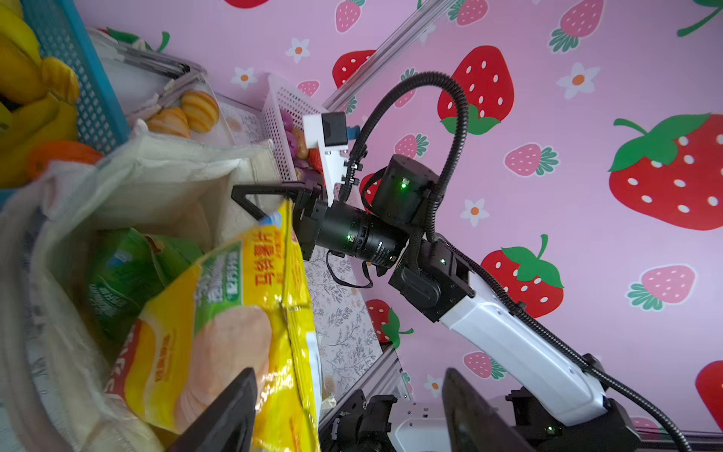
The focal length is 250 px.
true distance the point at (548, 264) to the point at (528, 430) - 36.4 cm
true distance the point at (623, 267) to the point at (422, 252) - 50.6 cm
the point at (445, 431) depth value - 37.7 cm
